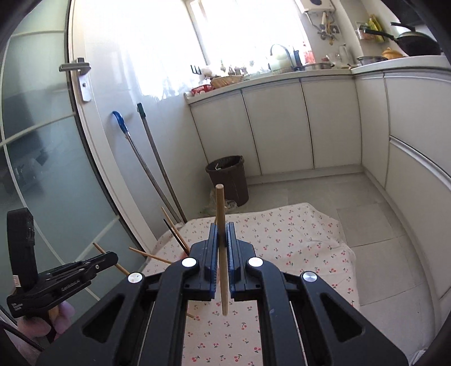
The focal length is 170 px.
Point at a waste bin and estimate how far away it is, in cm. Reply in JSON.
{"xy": [226, 171], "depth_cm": 103.9}
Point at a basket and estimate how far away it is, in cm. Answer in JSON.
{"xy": [216, 83], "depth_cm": 114.1}
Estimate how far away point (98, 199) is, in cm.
43.4
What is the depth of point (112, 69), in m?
0.55
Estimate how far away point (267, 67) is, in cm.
135.2
